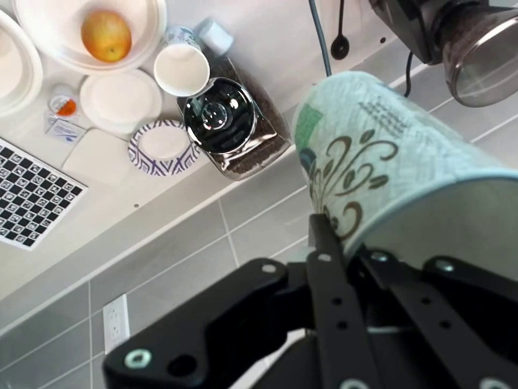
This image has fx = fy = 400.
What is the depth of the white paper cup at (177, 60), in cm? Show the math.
Physical size ≈ 8.3 cm
Edges: (159, 54), (209, 72)
Apparent size = √((209 − 159)² + (72 − 54)²) = 53 px
Distance = focal length × physical size / apparent size = 400 × 8.3 / 53 = 62.6 cm
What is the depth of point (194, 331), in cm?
9.4
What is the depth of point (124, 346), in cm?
9.0
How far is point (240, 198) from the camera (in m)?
0.88
